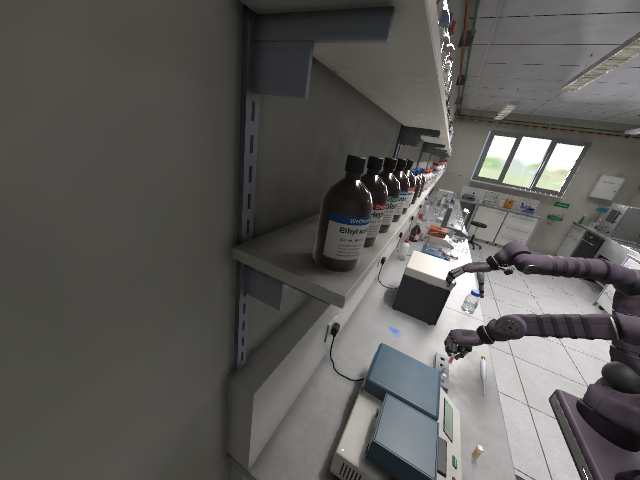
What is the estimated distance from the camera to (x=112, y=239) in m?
0.252

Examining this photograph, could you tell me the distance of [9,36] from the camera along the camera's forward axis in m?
0.161

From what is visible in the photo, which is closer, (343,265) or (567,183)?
(343,265)

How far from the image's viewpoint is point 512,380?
2.148 m

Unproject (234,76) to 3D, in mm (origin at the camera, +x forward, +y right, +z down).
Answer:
(316, -114, -217)

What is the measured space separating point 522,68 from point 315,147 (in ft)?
13.649

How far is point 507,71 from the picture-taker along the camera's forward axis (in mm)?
3251

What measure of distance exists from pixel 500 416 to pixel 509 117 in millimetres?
6908

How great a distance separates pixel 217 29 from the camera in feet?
0.912

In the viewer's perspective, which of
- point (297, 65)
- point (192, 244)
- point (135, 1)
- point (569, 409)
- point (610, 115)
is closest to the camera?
point (135, 1)

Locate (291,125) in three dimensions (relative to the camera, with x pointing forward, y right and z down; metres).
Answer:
(0.452, -0.054, -0.218)

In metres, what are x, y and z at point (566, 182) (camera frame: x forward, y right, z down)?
(5.299, 5.491, -1.281)

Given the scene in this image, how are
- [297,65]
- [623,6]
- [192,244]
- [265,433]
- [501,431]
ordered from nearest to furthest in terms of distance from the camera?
1. [297,65]
2. [192,244]
3. [265,433]
4. [501,431]
5. [623,6]

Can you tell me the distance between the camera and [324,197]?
0.358 m

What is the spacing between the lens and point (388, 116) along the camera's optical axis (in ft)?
3.233

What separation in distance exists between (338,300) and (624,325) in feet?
2.973

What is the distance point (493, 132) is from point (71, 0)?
734.8 cm

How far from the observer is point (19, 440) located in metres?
0.236

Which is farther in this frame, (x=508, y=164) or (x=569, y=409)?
(x=508, y=164)

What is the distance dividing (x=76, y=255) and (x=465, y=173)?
7.416 metres

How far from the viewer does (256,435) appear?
0.584m

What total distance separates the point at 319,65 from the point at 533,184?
7202mm

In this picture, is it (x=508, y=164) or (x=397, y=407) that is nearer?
(x=397, y=407)
